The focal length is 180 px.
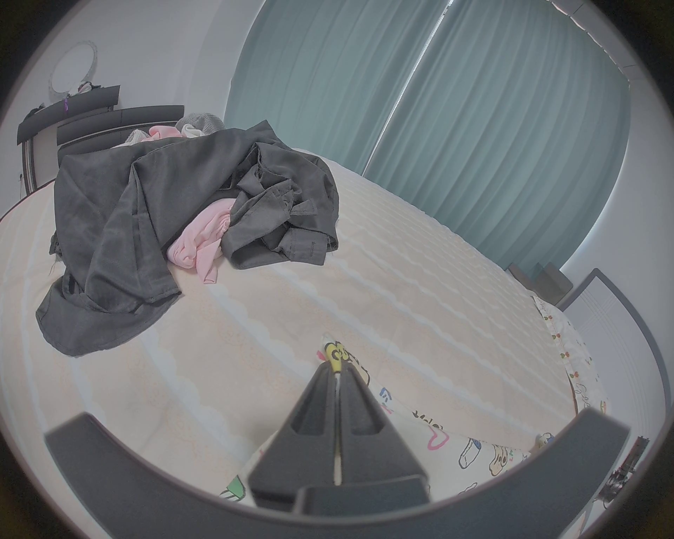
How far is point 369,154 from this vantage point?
3.594 feet

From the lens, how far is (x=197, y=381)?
0.101 meters

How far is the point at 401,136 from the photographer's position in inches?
37.87

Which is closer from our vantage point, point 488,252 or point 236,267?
point 236,267

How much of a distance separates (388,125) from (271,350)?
53.12 inches

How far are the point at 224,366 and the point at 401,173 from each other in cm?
130.1

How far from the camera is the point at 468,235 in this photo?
1.067 m

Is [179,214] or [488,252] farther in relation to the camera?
[488,252]

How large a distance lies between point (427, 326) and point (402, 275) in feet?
0.335

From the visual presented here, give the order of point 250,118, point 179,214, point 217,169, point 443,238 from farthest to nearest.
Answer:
point 250,118 > point 443,238 > point 217,169 > point 179,214

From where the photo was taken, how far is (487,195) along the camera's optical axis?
90.1 cm

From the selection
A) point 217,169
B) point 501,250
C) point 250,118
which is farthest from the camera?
point 250,118

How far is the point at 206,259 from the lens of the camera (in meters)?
0.164

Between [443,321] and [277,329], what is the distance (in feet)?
0.806

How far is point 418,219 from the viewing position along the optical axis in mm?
687

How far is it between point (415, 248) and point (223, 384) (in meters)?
0.452

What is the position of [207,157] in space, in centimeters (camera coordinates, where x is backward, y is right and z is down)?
(-15.5, -14.2, -12.3)

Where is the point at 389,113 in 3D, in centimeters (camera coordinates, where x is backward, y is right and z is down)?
(-91.6, 34.4, -100.6)

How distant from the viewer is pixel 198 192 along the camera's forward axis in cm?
15.7

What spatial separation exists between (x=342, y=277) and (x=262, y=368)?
154mm

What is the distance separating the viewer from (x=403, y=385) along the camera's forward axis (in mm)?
157

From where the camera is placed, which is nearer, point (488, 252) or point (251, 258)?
point (251, 258)

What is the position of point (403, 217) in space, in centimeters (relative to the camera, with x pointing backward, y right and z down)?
(-61.5, 24.2, -18.7)
